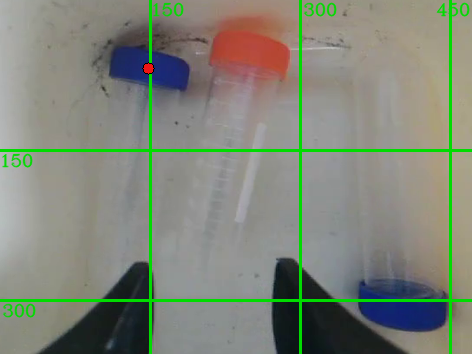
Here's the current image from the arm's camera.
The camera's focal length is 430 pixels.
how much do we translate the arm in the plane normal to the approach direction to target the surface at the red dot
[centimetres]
Left: 2.6 centimetres, up: 5.2 centimetres

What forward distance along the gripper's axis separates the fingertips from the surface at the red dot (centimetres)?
8.8 centimetres

